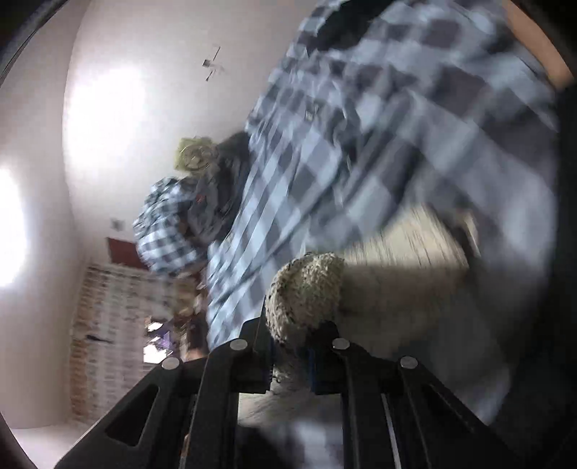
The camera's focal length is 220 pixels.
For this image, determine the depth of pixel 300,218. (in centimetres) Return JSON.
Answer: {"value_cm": 44}
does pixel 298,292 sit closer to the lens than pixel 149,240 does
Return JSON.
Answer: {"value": true}
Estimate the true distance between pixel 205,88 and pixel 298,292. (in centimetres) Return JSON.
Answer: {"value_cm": 231}
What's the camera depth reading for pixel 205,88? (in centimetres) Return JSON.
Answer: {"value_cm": 163}
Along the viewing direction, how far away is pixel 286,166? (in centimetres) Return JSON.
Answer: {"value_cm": 55}
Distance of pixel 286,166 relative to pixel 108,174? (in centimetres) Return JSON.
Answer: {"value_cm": 264}
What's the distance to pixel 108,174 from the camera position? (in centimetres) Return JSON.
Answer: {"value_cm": 191}
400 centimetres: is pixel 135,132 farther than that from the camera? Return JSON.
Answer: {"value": false}
